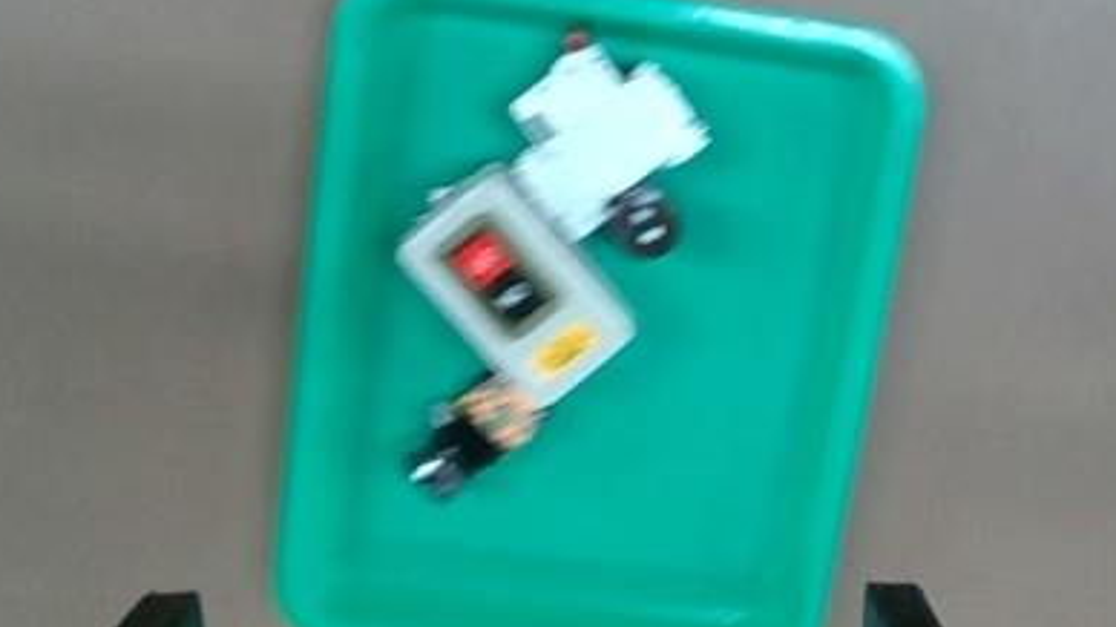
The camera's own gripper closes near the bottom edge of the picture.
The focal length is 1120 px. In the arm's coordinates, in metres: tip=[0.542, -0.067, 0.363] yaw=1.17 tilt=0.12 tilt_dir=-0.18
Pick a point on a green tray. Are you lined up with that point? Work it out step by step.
Green tray: at (654, 547)
Where the gripper would land: (566, 178)
Offset right in the image ≈ 0.038 m
Offset up in the image ≈ -0.198 m
Image right, in the arm's axes = (cos(yaw), sin(yaw)) = (cos(1.17), sin(1.17)) = (0.390, 0.921)
Image up, in the arm's axes = (-sin(yaw), cos(yaw)) = (-0.921, 0.390)
Move = offset right × image right + offset up × image up = 0.038 × (0.390, 0.921) + (-0.198) × (-0.921, 0.390) = (0.197, -0.042) m
Target = tip + move = (0.542, -0.067) + (0.197, -0.042) = (0.739, -0.109) m
Distance to move = √(0.197² + (-0.042)²) = 0.201 m
Lined up (within 0.02 m)? 0.201 ≥ 0.02, so no
